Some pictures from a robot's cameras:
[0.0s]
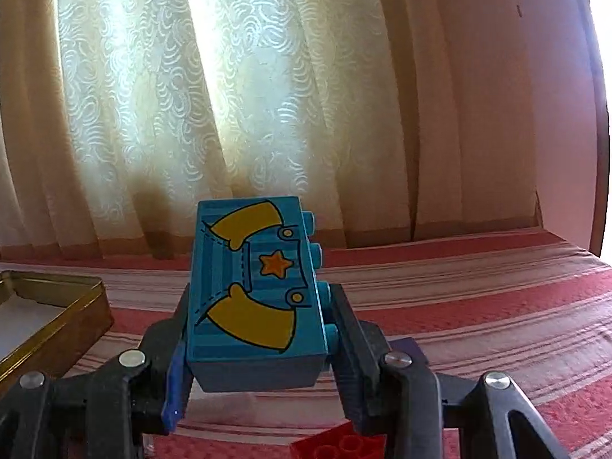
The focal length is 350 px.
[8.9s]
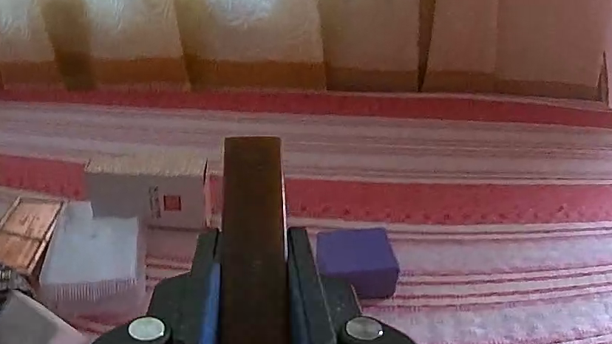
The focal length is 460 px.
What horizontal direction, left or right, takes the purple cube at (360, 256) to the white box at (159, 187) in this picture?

left

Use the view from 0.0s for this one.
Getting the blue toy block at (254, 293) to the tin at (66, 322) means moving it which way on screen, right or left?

left

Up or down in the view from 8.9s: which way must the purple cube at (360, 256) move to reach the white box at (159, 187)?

up

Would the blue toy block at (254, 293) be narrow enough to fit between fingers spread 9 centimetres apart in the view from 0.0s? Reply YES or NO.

YES

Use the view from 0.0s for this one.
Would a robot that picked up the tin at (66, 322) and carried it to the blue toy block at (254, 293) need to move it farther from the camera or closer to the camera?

closer

